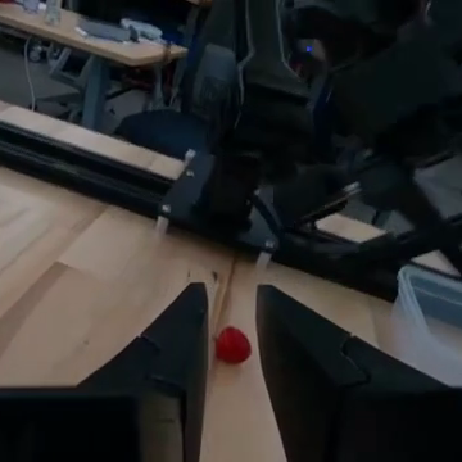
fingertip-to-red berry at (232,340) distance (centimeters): 19.0
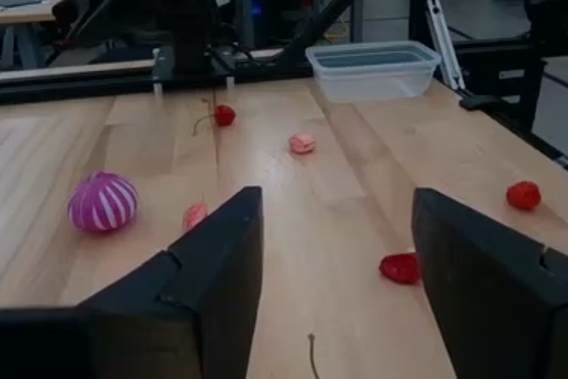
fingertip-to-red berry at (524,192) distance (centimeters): 35.9
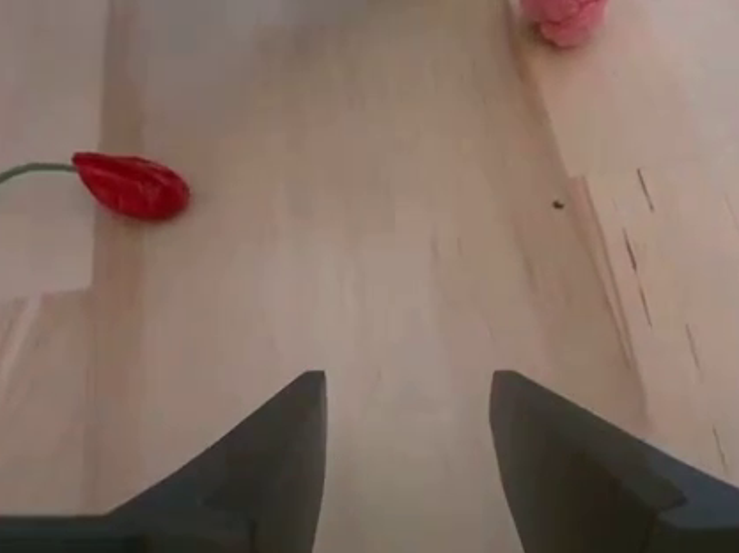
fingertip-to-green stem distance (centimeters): 14.3
